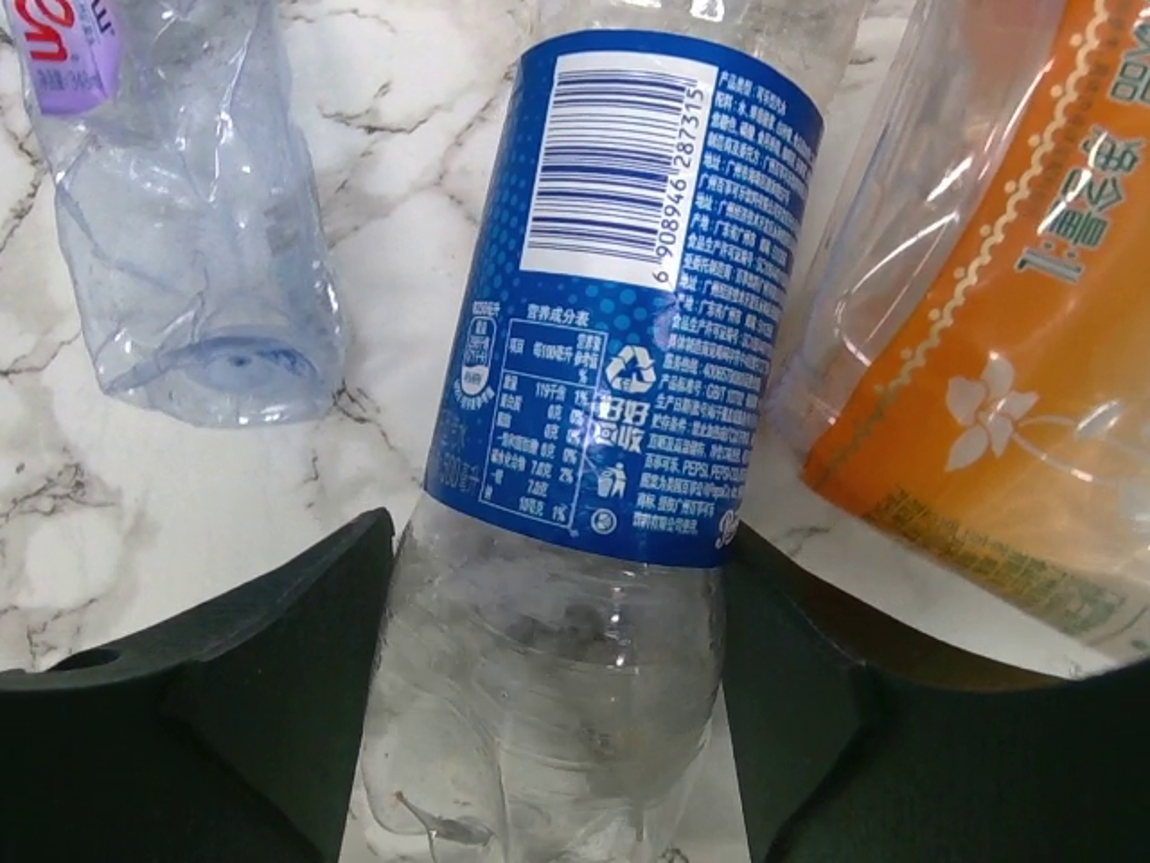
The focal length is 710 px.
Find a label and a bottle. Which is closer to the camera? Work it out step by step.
Label: at (608, 367), depth ≈ 10.7 cm
Bottle: at (173, 148), depth ≈ 18.6 cm
Compare the depths: 10.7 < 18.6
Closer to the camera: label
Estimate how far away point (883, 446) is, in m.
0.087
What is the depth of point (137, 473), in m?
0.192
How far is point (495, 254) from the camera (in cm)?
11.7
